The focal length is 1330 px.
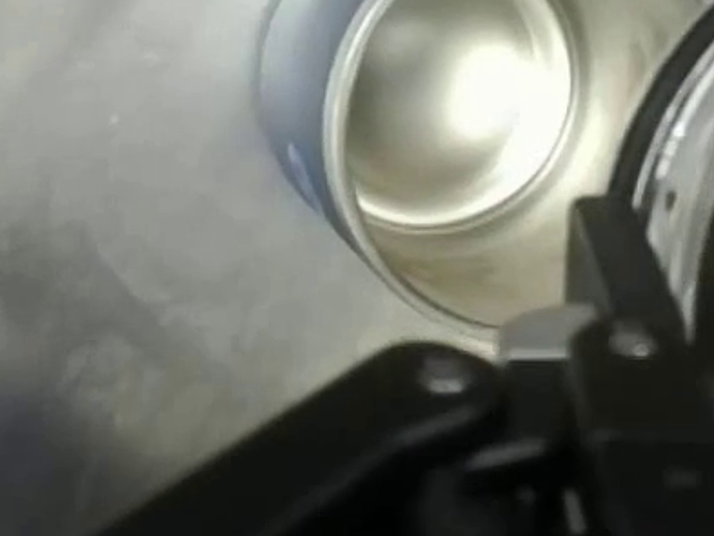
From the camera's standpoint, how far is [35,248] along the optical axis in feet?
1.167

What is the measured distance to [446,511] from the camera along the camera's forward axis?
0.121 meters

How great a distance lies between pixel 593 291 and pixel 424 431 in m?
0.042

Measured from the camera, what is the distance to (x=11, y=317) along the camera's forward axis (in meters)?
0.359

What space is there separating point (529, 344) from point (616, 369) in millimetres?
16

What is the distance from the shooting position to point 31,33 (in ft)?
1.119

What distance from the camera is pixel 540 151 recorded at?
35.1cm

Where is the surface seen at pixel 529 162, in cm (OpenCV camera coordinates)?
(4.6, -2.8, 35.2)

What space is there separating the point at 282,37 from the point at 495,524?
0.226 meters

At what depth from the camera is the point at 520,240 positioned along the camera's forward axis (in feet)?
1.156

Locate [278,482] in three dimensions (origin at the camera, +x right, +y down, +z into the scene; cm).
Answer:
(-0.6, 1.7, 10.7)

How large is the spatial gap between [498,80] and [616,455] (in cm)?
24.9

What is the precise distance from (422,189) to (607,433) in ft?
0.793

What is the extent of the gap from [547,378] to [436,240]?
219 mm

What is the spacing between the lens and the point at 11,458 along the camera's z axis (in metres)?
0.356

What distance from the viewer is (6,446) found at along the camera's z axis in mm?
357

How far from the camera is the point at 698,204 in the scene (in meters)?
0.185

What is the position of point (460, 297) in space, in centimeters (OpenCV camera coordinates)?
(2.8, 0.7, 35.3)
